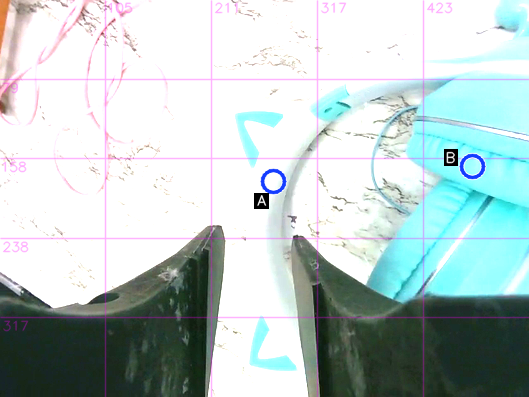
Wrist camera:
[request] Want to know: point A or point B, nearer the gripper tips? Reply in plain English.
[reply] Point A is nearest.
